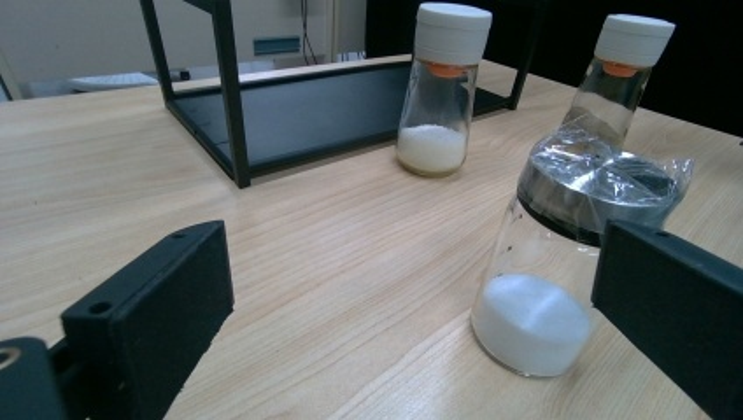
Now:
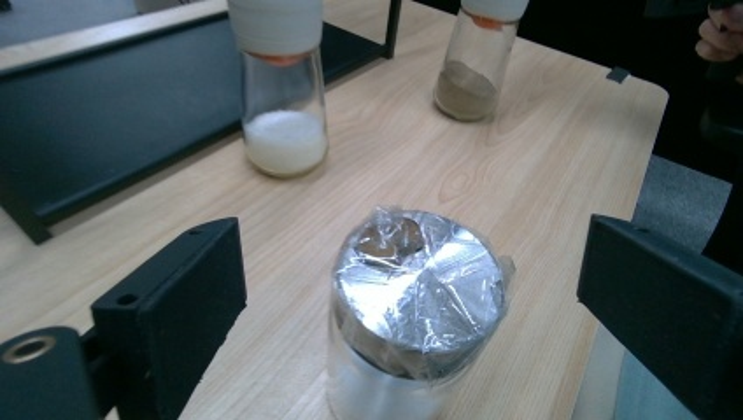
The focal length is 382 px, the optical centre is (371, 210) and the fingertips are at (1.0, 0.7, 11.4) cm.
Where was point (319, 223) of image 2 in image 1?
[456, 210]
